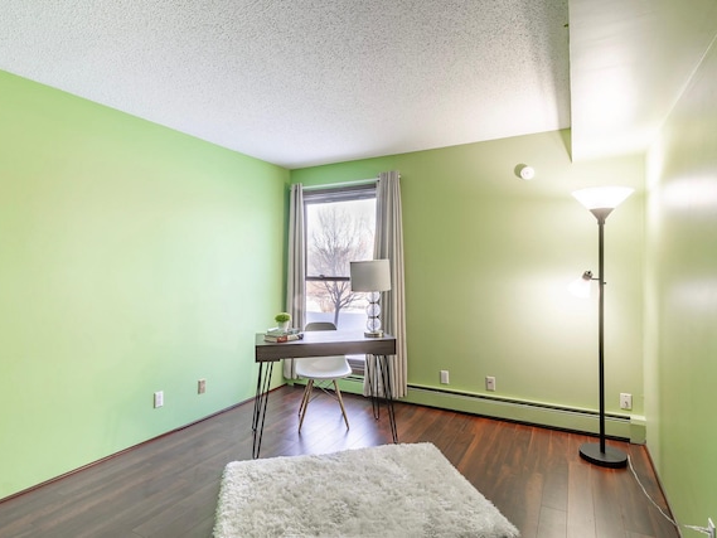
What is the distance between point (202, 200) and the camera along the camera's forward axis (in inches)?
138

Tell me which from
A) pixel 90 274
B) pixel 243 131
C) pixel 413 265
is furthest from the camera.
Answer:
pixel 413 265

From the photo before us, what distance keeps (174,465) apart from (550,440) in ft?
9.29

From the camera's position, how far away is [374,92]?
2.61m

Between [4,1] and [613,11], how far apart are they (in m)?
2.52

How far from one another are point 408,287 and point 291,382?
181 cm

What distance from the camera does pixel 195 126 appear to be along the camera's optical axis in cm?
319

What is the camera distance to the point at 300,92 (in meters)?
2.59

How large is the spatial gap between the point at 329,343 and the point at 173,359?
1419 millimetres

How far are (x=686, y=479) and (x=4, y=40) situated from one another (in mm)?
4060

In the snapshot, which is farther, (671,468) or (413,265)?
(413,265)

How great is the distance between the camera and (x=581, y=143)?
2863mm

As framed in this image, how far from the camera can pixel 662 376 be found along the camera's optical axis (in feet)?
8.03

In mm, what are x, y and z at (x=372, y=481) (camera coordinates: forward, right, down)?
(2400, 82, 1323)

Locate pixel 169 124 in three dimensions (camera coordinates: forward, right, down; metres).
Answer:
(3.12, -1.56, -1.20)

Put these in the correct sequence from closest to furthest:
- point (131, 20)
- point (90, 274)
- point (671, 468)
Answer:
1. point (131, 20)
2. point (671, 468)
3. point (90, 274)

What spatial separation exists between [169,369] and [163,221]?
1249 mm

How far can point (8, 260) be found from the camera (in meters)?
2.22

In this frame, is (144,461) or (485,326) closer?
(144,461)

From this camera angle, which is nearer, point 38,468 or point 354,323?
point 38,468

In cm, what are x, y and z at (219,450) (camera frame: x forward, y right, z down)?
(287, -105, 137)

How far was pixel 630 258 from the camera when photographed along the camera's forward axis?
3.14 meters

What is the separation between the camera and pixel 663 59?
1727 mm
